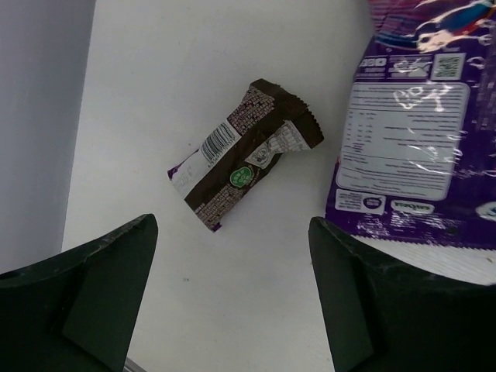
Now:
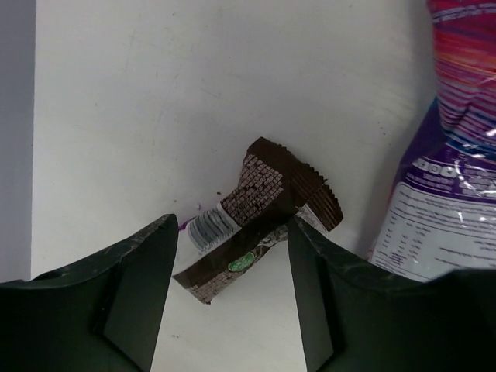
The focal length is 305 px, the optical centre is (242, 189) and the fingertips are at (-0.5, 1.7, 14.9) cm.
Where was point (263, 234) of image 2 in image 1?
[257, 142]
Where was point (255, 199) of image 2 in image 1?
[252, 113]
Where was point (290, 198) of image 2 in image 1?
[279, 114]
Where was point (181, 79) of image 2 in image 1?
[197, 44]
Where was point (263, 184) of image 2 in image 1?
[259, 102]
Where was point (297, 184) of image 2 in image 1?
[285, 106]
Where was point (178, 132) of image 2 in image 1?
[194, 85]
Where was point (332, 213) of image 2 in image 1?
[314, 134]
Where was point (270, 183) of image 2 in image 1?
[265, 102]
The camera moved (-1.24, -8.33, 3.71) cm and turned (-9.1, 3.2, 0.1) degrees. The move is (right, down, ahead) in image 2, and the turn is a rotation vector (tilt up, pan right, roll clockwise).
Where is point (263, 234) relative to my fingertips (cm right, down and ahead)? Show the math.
Same point in image 1: (257, 142)
Lens distortion: small
With the camera's turn undone = (257, 142) rotated by (9.1, -3.2, -0.1) degrees = (240, 91)
Shift in y = 91 - 234 = -143 px
Pixels from centre = 91 - 189 = -98 px
Depth = (focal length * move down - pixels from centre * move ahead) / shift = (305 * (-8.33) - (-98) * 3.71) / (-143) = (-2540.65 - (-363.58)) / (-143) = -2177.07 / (-143) = 15.2 cm
Right of the camera = (x - centre x) * depth / focal length = (263 - 242) * 15.2 / 305 = 1.0 cm
Down from the camera = (y - centre y) * depth / focal length = (234 - 189) * 15.2 / 305 = 2.2 cm
From the fingertips = (right, down, depth) - fingertips = (1.0, 2.2, 15.2) - (-0.5, 1.7, 14.9) = (1.5, 0.5, 0.3) cm
Between the fingers? yes
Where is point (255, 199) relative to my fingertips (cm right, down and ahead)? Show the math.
Same point in image 1: (252, 113)
Lens distortion: small
With the camera's turn undone = (252, 113) rotated by (9.1, -3.2, -0.1) degrees = (235, 59)
Shift in y = 59 - 199 = -140 px
Pixels from centre = 59 - 189 = -130 px
Depth = (focal length * move down - pixels from centre * move ahead) / shift = (305 * (-8.33) - (-130) * 3.71) / (-140) = (-2540.65 - (-482.3)) / (-140) = -2058.35 / (-140) = 14.7 cm
Right of the camera = (x - centre x) * depth / focal length = (255 - 242) * 14.7 / 305 = 0.6 cm
Down from the camera = (y - centre y) * depth / focal length = (199 - 189) * 14.7 / 305 = 0.5 cm
From the fingertips = (right, down, depth) - fingertips = (0.6, 0.5, 14.7) - (-0.5, 1.7, 14.9) = (1.1, -1.2, -0.2) cm
Between the fingers? maybe
